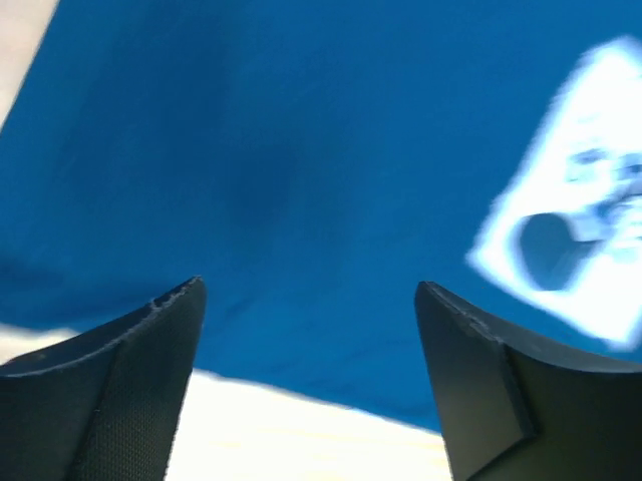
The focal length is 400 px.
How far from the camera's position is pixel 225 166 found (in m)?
0.207

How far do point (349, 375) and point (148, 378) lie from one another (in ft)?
0.593

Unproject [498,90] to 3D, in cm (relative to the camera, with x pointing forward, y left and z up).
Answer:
(24.5, -11.0, 9.5)

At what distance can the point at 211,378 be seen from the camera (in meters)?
0.237

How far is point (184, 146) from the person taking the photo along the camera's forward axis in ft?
0.652

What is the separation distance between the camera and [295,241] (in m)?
0.231

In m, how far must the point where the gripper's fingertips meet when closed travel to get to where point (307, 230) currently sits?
0.086

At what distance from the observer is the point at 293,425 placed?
261mm

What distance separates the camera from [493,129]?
9.84 inches

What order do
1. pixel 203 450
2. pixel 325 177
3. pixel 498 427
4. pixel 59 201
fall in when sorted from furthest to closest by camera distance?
pixel 203 450
pixel 325 177
pixel 59 201
pixel 498 427

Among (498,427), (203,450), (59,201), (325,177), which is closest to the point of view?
(498,427)

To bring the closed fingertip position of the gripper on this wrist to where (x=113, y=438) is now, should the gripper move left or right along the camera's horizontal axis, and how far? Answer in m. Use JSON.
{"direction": "left", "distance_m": 0.041}

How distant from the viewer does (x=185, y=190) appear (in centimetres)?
20.4

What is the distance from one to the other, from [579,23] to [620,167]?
0.353 feet

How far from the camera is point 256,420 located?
0.252 meters

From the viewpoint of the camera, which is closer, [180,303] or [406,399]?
[180,303]

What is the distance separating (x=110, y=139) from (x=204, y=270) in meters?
0.080

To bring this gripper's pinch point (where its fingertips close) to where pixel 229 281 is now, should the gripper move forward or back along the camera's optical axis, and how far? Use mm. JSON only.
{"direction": "forward", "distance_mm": 76}

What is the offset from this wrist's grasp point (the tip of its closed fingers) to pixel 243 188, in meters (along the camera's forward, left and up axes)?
(0.064, 0.039, 0.047)

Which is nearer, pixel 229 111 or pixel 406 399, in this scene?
pixel 229 111

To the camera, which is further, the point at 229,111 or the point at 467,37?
the point at 467,37

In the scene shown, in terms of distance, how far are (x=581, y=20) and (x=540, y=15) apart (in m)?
0.033

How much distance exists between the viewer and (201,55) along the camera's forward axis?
0.630 feet

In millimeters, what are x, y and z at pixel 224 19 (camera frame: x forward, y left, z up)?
(192, 48, 110)

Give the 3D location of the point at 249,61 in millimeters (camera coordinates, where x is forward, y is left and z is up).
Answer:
(199, 37, 92)

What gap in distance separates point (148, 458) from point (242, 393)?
14.9 cm

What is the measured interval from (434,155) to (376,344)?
127mm
